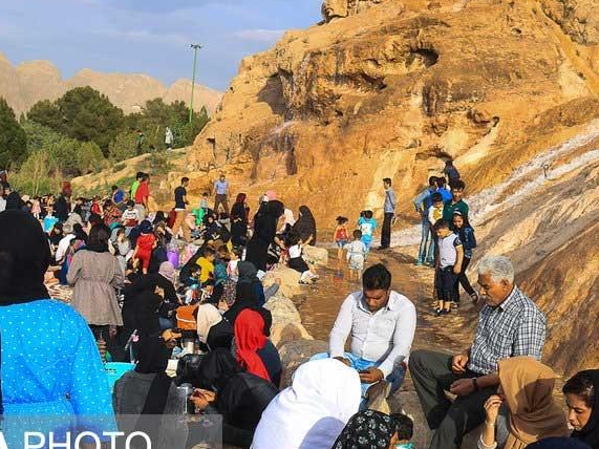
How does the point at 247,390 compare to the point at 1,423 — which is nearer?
the point at 1,423

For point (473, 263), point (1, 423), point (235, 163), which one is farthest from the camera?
point (235, 163)

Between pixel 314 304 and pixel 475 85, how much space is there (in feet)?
50.2

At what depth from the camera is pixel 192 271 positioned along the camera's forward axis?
1105 centimetres

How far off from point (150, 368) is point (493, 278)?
2.70 metres

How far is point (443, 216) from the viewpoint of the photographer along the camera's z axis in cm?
1272

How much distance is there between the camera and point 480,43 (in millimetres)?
27627

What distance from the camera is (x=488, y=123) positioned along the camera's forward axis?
26519 millimetres

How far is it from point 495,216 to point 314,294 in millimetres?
6059

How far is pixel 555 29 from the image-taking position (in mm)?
28983

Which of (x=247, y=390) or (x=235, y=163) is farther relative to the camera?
(x=235, y=163)

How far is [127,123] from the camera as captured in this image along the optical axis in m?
64.1

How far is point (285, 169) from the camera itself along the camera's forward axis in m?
32.1

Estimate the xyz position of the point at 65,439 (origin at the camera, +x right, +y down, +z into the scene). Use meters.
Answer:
(-0.79, 0.73, 3.05)

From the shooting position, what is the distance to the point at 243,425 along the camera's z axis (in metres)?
5.79

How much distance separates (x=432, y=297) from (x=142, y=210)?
7.87 m

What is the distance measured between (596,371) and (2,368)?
263cm

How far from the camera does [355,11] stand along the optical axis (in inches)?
1505

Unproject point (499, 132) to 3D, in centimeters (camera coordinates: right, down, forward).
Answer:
(597, -274, 2593)

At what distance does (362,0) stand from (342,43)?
751 centimetres

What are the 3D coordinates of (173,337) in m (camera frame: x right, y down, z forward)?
(-1.05, 0.95, 7.50)

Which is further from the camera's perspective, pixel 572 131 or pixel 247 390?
pixel 572 131

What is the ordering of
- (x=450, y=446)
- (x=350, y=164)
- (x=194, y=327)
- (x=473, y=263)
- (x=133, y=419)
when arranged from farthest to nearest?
(x=350, y=164), (x=473, y=263), (x=194, y=327), (x=133, y=419), (x=450, y=446)
